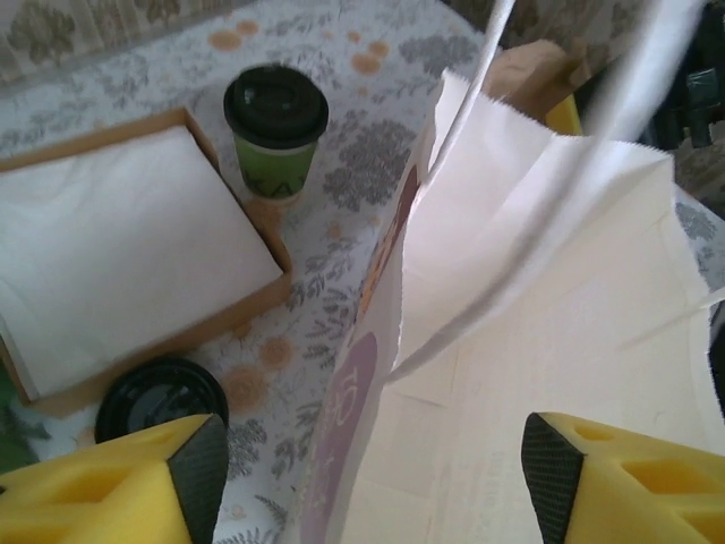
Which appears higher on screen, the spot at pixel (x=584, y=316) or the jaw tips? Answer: The spot at pixel (x=584, y=316)
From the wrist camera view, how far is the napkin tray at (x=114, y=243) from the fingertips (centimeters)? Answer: 34.7 centimeters
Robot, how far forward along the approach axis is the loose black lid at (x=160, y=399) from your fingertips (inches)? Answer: 7.5 inches
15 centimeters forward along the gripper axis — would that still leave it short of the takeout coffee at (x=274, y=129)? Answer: Yes
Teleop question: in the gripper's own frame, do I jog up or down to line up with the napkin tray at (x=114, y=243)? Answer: Down
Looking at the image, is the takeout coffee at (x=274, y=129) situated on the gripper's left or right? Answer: Left
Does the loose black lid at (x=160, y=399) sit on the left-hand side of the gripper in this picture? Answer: Yes
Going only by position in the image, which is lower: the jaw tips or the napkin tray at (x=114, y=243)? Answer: The jaw tips
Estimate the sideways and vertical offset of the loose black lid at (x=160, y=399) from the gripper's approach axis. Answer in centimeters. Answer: 16.0 centimeters to the left and 16.2 centimeters down
